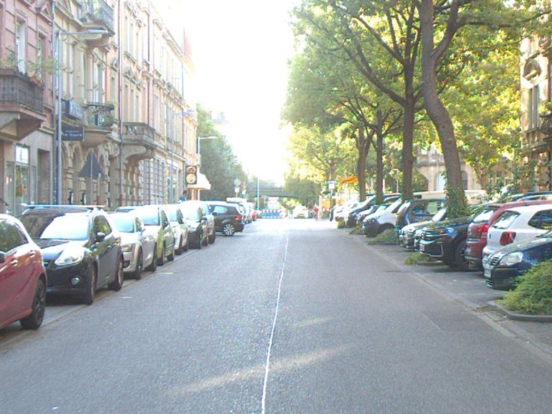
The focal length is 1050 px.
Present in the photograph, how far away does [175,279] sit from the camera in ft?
73.9

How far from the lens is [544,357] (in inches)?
415

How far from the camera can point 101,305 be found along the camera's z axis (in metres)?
17.1

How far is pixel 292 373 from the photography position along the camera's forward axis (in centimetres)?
977

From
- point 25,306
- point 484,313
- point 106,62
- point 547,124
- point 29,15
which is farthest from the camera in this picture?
point 106,62

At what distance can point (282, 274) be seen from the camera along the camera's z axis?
22.7 m

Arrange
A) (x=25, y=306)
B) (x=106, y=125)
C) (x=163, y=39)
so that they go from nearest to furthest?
(x=25, y=306) < (x=106, y=125) < (x=163, y=39)

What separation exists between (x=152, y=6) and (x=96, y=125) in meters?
20.2

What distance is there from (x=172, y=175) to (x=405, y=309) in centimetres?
6003

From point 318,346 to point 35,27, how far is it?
27.0 m

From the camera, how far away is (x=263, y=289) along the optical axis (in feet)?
63.2

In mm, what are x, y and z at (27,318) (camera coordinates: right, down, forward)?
(-3101, 1333, 13459)

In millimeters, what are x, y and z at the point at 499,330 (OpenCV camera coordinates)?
(2761, 1459, 12758)

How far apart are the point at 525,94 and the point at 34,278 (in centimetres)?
3950

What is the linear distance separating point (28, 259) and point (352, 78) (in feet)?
102

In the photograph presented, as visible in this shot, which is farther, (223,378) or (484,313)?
(484,313)

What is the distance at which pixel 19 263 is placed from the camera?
12.6 m

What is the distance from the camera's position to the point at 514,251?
16.2 metres

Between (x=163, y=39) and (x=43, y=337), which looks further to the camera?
(x=163, y=39)

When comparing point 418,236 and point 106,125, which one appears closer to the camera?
point 418,236

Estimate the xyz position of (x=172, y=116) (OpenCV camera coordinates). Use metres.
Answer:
(-7.28, -6.09, 74.67)

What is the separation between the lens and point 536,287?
1416 centimetres

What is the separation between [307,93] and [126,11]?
10.8 meters
